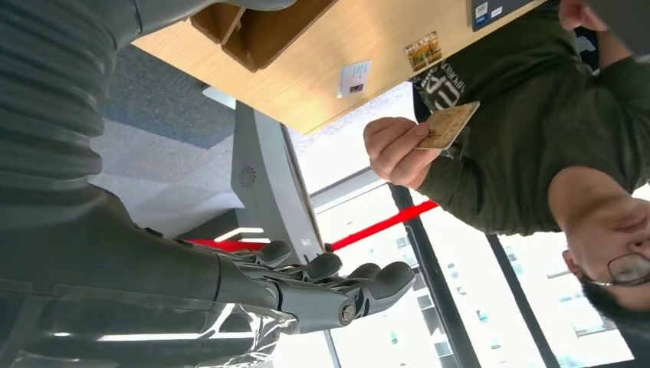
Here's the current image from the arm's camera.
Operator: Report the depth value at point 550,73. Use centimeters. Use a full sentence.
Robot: Point 550,73 appears at a camera distance of 67.2 cm.
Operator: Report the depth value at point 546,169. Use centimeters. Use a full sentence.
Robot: Point 546,169 appears at a camera distance of 62.6 cm.
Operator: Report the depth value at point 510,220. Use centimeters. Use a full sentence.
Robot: Point 510,220 appears at a camera distance of 67.1 cm.
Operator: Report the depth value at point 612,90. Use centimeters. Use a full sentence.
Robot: Point 612,90 appears at a camera distance of 61.4 cm.
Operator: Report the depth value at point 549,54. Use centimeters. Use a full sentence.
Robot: Point 549,54 appears at a camera distance of 69.9 cm.
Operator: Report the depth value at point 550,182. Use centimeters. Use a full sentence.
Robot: Point 550,182 appears at a camera distance of 62.1 cm.
